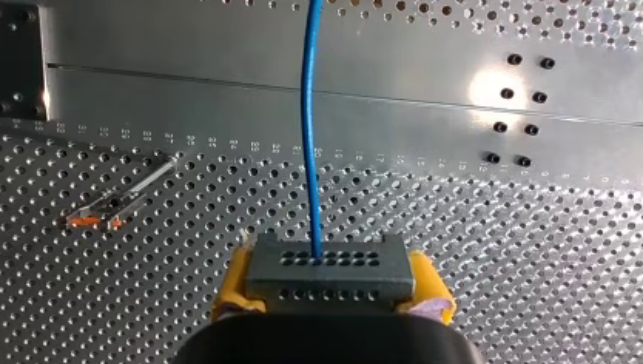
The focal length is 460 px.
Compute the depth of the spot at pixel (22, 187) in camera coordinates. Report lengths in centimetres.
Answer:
45.1 centimetres
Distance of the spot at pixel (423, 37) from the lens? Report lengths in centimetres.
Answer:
41.4 centimetres
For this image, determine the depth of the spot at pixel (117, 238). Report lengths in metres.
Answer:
0.464 metres
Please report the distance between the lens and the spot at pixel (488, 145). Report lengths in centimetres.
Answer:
44.1 centimetres
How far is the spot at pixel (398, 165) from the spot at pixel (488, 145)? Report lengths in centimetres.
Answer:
8.6 centimetres
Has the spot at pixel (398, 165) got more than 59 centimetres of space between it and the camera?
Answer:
no
